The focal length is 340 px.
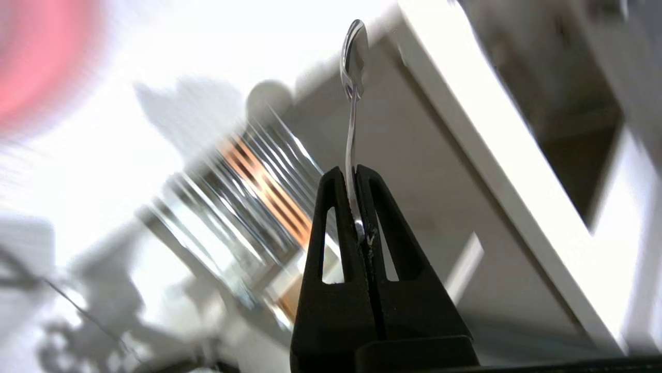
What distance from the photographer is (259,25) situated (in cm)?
31.1

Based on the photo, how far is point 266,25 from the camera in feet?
1.023

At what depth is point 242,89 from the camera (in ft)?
1.002

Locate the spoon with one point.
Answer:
(354, 68)

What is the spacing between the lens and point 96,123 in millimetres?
262

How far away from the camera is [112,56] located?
267 millimetres

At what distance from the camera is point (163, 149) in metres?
0.278

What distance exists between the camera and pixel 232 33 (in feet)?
0.995

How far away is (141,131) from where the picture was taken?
27.3cm

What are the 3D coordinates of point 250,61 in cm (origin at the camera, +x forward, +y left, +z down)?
(30.8, 7.4, -11.9)
